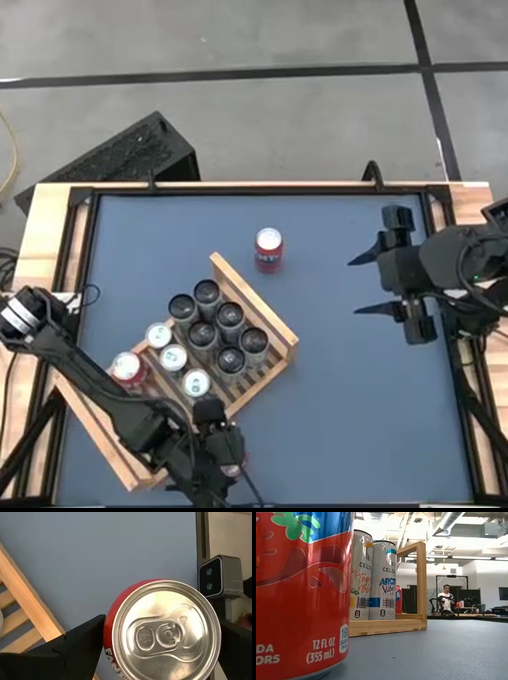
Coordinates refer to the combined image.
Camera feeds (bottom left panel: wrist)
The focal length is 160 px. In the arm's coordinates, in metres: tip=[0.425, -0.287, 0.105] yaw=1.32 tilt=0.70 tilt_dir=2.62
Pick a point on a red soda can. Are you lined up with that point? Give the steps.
Red soda can: at (163, 634)
Where the gripper would land if lowered vertically: (155, 621)
Offset right in the image ≈ -0.005 m, after correcting for the viewing angle (in raw pixels, the point is right of the landing spot)
Offset up in the image ≈ -0.010 m
Image right, in the arm's axes = (cos(yaw), sin(yaw)) = (cos(1.32), sin(1.32)) = (0.248, 0.969)
Image up, in the arm's axes = (-sin(yaw), cos(yaw)) = (-0.969, 0.248)
Move = offset right × image right + offset up × image up = -0.005 × (0.248, 0.969) + (-0.010) × (-0.969, 0.248) = (0.008, -0.007) m
New position = tip + move = (0.425, -0.287) + (0.008, -0.007) = (0.433, -0.294) m
Distance to move = √(0.008² + (-0.007)²) = 0.011 m
Lined up (within 0.02 m)? 0.011 < 0.02, so yes
